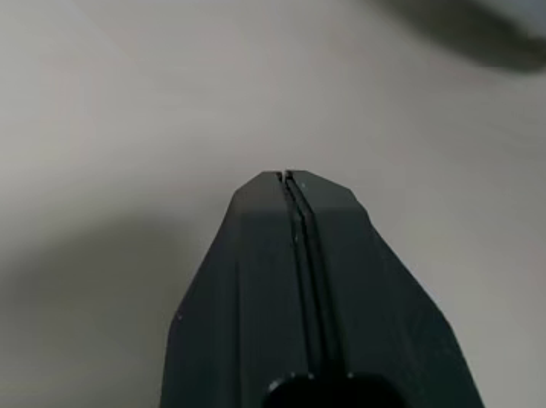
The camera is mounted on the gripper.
> What is the distance between the point at (182, 334) and the point at (86, 232), measured point to point, in centimeters? Leave out the unit.
5.4
> What is the distance between the point at (133, 210) and the point at (458, 379), measured point to point, in centimeters? Leave out the unit.
7.3
> What is the distance between the point at (168, 367) and the point at (325, 279), measured point to point, in centimeters? Leave out the unit.
1.9
> Depth of the point at (133, 210) from the viewer, in centimeters? Leave out the unit.
11.7
> How far does the point at (168, 367) lie from the point of view of this shot, in centimeters? Leave out the unit.
6.4
> How far is the point at (458, 379) from me, looking through this camera, in centimeters? Leave out the unit.
6.3
> The point at (272, 245) — depth, in centimeters? Leave out the unit.
7.1
> Between the point at (182, 334) and the point at (86, 232), how much farther out is the latter, in centimeters? Leave out the unit.
4.7
